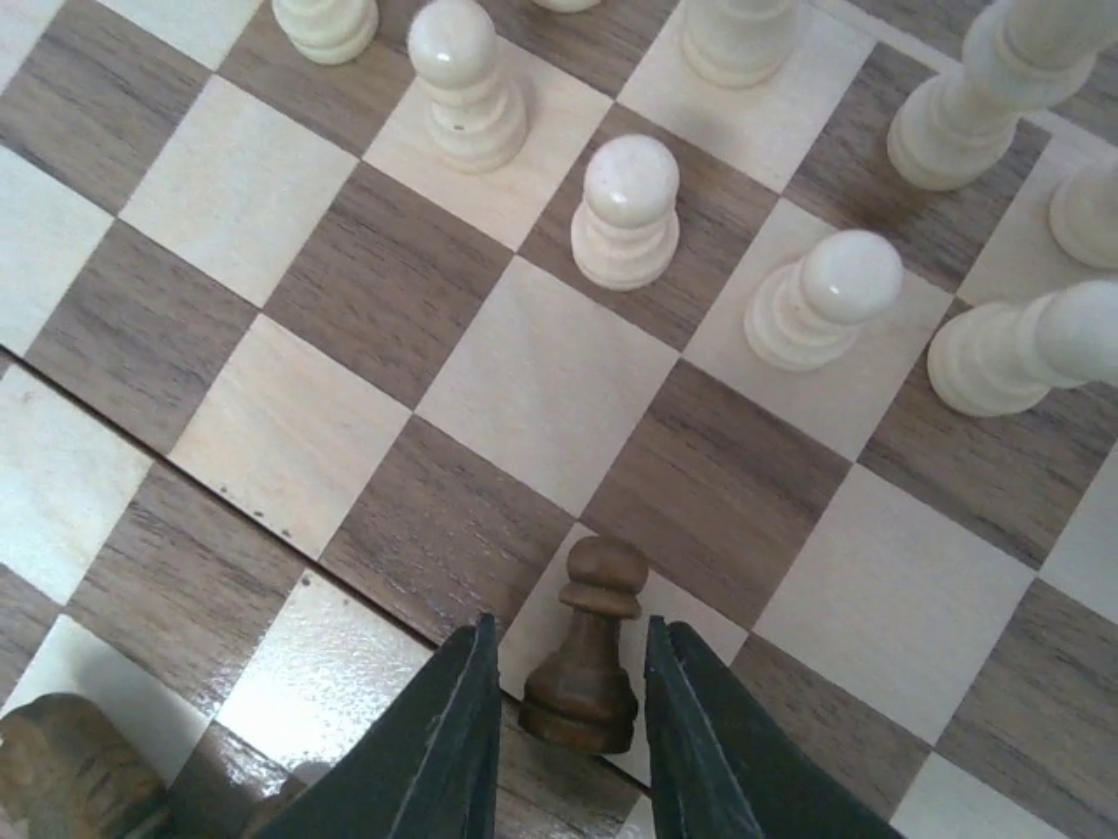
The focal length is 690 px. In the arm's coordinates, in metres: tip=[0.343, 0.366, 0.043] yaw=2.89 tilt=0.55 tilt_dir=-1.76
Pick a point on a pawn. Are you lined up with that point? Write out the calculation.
Pawn: at (580, 703)
Spot straight below the gripper: (571, 659)
Gap right in the image ≈ 0.002 m
Gap up in the image ≈ -0.005 m
Image right, in the arm's axes = (cos(yaw), sin(yaw)) = (cos(2.89), sin(2.89)) = (-0.969, 0.249)
Image up, in the arm's axes = (-sin(yaw), cos(yaw)) = (-0.249, -0.969)
Move = gap right × image right + gap up × image up = 0.002 × (-0.969, 0.249) + (-0.005) × (-0.249, -0.969) = (-0.001, 0.005) m
Goal = tip + move = (0.343, 0.366) + (-0.001, 0.005) = (0.342, 0.371) m
Length of the move = √((-0.001)² + 0.005²) = 0.005 m
Lined up (within 0.02 m)? 0.005 < 0.02, so yes
